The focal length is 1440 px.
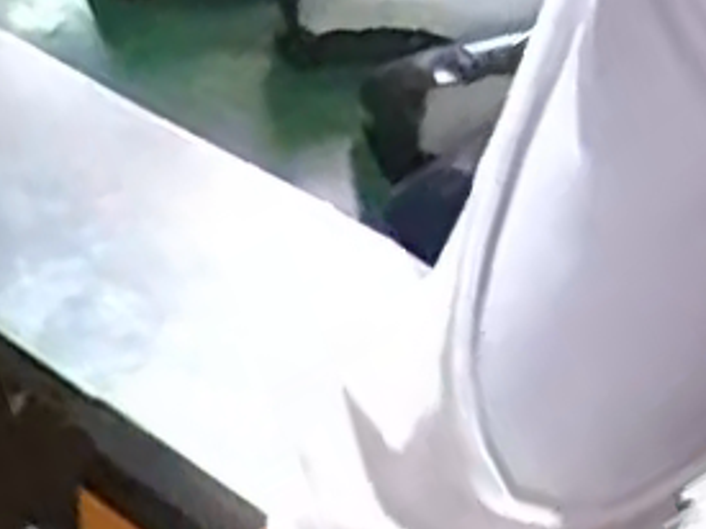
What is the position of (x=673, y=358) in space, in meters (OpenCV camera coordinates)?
(0.068, 0.020, 0.313)

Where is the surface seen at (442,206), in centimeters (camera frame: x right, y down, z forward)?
(5.8, -3.7, 95.2)

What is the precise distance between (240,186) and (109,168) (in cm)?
9.1

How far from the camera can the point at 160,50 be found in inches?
45.39

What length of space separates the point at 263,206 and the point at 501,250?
2.040ft

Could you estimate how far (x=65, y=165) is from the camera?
97.1 cm

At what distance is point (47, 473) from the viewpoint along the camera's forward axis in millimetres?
1299

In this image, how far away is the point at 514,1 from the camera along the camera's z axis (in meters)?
1.16

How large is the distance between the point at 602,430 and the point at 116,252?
24.38 inches

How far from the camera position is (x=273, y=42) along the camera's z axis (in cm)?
118.0

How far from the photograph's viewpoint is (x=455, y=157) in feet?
3.16

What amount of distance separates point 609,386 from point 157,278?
0.59m

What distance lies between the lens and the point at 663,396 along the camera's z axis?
0.31 meters

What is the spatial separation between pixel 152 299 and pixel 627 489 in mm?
570

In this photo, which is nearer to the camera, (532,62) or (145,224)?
(532,62)

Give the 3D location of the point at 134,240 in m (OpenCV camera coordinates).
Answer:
(-0.139, -0.016, 0.911)

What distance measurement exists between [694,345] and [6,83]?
35.59 inches

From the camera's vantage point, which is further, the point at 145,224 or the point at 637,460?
the point at 145,224

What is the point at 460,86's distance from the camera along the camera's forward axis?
1.00 meters

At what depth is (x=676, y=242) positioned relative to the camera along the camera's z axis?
12.23 inches
